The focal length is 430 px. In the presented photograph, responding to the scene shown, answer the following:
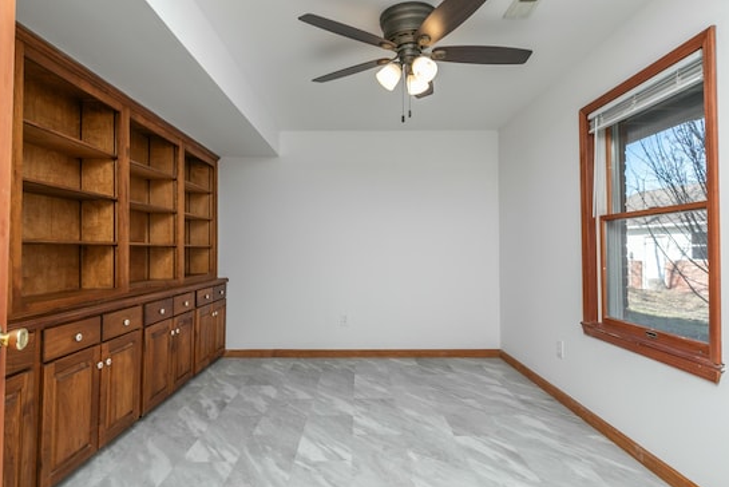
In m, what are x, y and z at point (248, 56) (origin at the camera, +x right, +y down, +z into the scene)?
(-0.76, -1.22, 2.77)

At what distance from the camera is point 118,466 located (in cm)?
223

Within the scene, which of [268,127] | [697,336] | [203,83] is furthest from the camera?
[268,127]

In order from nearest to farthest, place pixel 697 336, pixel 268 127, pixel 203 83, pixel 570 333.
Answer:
pixel 697 336
pixel 203 83
pixel 570 333
pixel 268 127

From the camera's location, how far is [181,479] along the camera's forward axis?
6.98 ft

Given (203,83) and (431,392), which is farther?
(431,392)

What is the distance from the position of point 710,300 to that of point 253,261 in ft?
12.3

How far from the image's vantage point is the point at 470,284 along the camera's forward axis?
4.53 metres

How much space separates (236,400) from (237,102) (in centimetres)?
218

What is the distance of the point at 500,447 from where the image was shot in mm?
2483

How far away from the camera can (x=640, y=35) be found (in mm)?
2323

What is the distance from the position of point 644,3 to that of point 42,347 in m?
3.42

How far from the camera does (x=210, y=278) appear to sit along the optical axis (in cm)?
419

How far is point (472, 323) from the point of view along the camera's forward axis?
452cm

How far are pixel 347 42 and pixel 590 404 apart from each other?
9.08 ft

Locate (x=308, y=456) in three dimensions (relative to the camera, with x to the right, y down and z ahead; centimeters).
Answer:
(-31, 118, 236)

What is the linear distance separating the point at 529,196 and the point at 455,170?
0.99 m

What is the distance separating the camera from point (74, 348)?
2127mm

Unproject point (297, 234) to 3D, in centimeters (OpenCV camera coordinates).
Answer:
(-72, -9, 452)

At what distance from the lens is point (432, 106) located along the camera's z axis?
12.4 feet

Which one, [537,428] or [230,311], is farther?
[230,311]

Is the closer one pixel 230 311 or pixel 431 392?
pixel 431 392

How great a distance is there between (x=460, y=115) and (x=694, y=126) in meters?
2.20
